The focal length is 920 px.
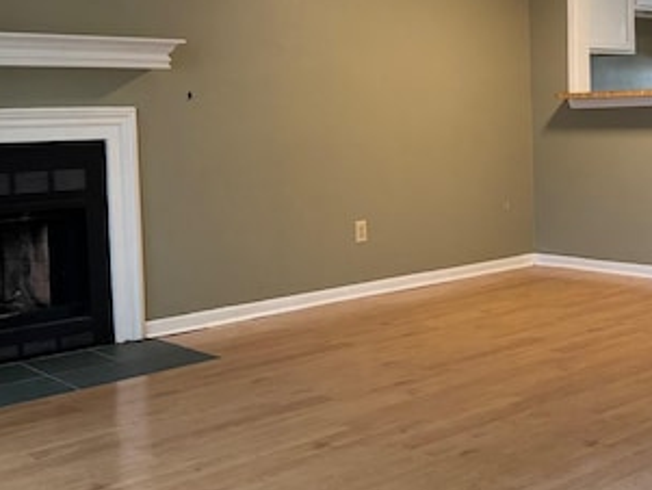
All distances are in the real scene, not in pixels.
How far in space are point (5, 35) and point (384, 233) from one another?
2370 millimetres

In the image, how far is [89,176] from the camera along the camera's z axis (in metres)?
4.26

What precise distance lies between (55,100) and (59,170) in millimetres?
307

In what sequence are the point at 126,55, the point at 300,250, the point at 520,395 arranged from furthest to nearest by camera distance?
the point at 300,250, the point at 126,55, the point at 520,395

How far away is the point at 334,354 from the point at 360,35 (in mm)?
1973

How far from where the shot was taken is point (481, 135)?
5722 millimetres

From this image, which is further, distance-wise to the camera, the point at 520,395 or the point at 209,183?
the point at 209,183

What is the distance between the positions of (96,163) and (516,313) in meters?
2.16

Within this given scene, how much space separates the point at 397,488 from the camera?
2570mm

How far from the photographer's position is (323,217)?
199 inches

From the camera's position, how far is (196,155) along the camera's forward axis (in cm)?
456

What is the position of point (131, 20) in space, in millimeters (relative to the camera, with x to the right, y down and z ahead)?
(-907, -1053, 4326)

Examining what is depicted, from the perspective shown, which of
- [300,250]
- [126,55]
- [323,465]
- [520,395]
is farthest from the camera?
[300,250]

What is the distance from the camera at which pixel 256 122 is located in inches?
187

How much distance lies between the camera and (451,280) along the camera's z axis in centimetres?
560

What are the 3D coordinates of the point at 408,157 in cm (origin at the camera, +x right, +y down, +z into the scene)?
(49, -52, 537)

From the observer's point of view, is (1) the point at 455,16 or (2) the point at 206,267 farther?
(1) the point at 455,16

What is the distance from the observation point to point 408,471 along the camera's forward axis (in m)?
2.68

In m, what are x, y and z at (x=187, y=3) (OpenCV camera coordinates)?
(-0.67, -1.18, 4.48)

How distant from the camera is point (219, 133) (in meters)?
4.63

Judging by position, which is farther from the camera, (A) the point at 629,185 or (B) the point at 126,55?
(A) the point at 629,185

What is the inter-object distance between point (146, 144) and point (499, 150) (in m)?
2.42

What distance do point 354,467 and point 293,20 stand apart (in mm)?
2790
